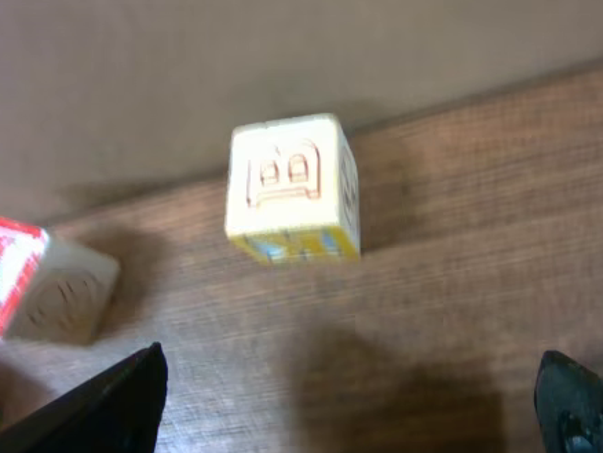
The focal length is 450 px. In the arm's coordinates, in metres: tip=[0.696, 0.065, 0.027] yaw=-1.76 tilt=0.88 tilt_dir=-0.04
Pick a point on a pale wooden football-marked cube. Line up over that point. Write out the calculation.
Pale wooden football-marked cube: at (22, 284)
Spot straight below the gripper: (370, 381)
Offset right in the picture ≈ -0.091 m
Offset up in the picture ≈ 0.022 m
Picture right, in the arm's axes = (cos(yaw), sin(yaw)) = (cos(-1.76), sin(-1.76)) = (-0.188, -0.982)
Picture up, in the arm's axes = (-sin(yaw), cos(yaw)) = (0.982, -0.188)
Move = offset right × picture right + offset up × picture up = -0.091 × (-0.188, -0.982) + 0.022 × (0.982, -0.188) = (0.039, 0.085) m
New position = tip + move = (0.696, 0.065) + (0.039, 0.085) = (0.735, 0.150) m
Distance to move = √(0.039² + 0.085²) = 0.094 m
Lined up before the move (within 0.02 m)? 0.094 ≥ 0.02, so no
